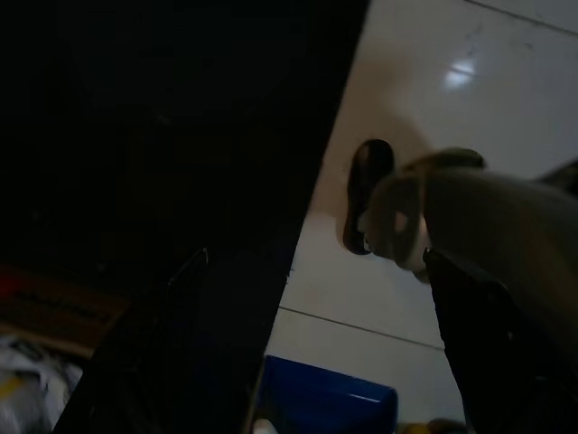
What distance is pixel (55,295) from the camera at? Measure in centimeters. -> about 40.6cm
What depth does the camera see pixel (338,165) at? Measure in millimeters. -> about 590mm
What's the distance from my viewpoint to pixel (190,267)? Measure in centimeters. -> about 9.4cm
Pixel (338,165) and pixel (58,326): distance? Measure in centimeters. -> about 43.4cm
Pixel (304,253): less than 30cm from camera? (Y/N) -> N
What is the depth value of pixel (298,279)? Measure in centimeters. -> about 64.2cm
